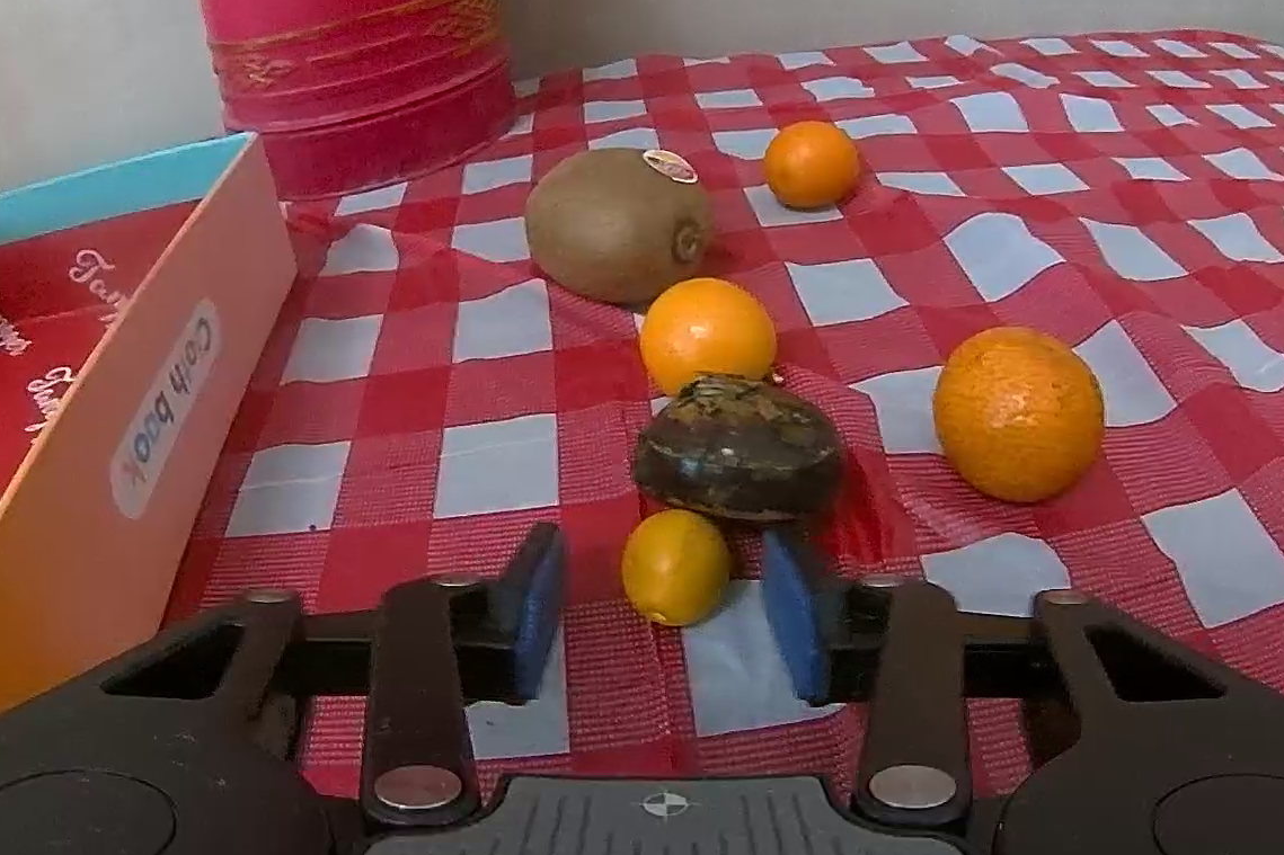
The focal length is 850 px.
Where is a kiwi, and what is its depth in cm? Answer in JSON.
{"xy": [619, 231], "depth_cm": 24.6}
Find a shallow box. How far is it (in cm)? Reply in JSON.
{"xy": [11, 394], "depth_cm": 24.8}
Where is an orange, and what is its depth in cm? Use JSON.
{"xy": [1019, 409], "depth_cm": 16.8}
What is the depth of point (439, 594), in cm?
9.5
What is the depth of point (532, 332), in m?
0.259
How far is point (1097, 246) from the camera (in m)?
0.269
